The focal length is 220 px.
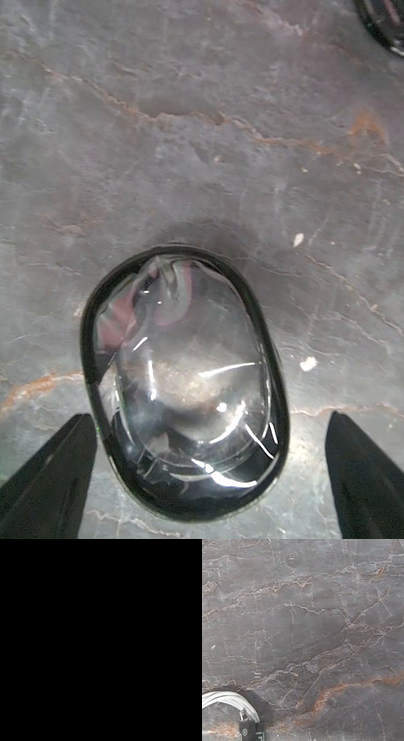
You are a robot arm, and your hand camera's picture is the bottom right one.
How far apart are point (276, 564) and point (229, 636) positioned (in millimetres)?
75

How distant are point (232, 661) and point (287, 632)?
0.05 m

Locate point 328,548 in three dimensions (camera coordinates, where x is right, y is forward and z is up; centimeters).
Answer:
(2.2, 20.8, 7.7)

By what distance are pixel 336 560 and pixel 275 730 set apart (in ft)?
0.49

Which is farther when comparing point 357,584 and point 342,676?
point 357,584

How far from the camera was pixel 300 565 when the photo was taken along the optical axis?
0.664 feet

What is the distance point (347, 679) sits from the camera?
0.582 ft

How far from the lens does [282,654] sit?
0.18m

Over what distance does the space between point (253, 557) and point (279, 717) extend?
0.14m

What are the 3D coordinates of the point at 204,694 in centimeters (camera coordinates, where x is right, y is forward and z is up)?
(-8.0, 16.5, -4.1)

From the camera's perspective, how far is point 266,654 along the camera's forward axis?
18.0cm

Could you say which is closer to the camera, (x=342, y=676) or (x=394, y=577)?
(x=342, y=676)

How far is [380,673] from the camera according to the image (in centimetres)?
18.0

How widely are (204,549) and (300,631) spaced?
117mm

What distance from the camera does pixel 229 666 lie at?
176mm

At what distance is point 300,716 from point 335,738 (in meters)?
0.03

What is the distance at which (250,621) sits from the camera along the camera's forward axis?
0.19 m

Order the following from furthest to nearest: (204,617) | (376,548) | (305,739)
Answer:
1. (376,548)
2. (204,617)
3. (305,739)

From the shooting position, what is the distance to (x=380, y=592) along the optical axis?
199 millimetres

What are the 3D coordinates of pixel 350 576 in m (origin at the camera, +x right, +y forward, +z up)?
(0.041, 0.201, 0.052)

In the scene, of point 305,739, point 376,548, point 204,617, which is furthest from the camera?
point 376,548

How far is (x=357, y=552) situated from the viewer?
208mm

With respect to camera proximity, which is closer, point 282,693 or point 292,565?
point 282,693
